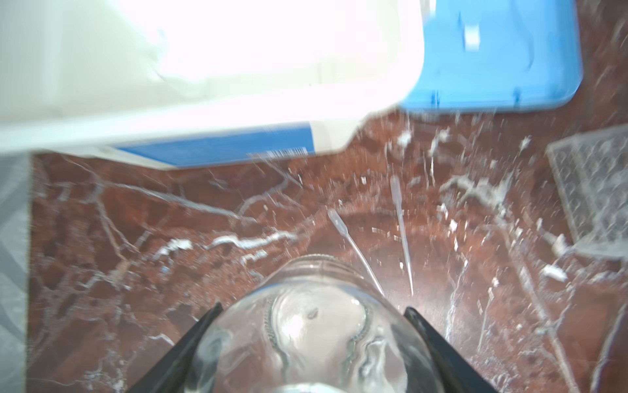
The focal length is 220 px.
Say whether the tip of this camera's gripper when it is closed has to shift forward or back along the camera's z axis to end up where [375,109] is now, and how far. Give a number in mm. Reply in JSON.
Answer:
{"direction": "forward", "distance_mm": 41}

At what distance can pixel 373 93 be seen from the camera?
0.13 meters

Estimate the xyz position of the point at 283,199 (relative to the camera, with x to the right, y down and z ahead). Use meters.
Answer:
(-0.040, 0.005, 0.302)

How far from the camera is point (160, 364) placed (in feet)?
0.21

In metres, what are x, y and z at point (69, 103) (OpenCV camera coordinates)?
(-0.237, -0.084, 0.214)

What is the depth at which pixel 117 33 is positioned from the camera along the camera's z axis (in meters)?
0.27

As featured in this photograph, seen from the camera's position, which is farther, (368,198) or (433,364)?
(368,198)

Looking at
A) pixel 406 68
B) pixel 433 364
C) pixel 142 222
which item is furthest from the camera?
pixel 142 222

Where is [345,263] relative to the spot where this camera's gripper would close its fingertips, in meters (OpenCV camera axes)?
(0.043, 0.030, 0.189)

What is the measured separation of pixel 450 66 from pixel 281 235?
12.45 inches

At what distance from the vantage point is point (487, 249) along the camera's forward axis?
28.4cm

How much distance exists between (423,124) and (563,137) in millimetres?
182

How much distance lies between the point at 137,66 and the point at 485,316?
541 millimetres

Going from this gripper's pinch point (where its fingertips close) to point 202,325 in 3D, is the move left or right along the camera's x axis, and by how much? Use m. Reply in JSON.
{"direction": "left", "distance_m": 0.041}

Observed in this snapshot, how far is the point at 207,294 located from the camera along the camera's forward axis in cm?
29.5

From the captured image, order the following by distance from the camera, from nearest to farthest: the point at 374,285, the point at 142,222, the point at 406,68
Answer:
the point at 406,68
the point at 374,285
the point at 142,222

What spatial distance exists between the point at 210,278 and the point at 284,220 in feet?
0.40

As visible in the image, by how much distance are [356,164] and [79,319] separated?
0.42m

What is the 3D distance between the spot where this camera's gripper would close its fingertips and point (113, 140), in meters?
0.16

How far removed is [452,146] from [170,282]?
41.8cm

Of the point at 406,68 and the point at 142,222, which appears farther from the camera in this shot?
the point at 142,222

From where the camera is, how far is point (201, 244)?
11.87 inches

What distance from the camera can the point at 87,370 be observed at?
293mm

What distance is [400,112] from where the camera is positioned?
0.31 m

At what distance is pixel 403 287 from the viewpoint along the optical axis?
28.4 cm

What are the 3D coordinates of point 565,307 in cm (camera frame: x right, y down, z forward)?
(31.3, 12.9, 27.3)
